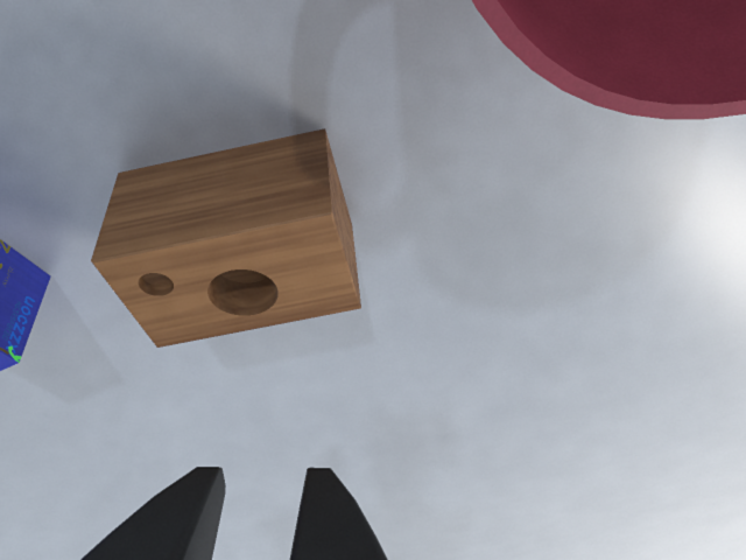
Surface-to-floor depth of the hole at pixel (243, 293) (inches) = 0.5
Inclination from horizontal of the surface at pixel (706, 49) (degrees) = 88
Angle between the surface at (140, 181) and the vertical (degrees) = 0
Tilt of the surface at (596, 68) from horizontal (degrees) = 90
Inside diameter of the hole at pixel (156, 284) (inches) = 0.4
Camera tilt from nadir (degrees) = 47
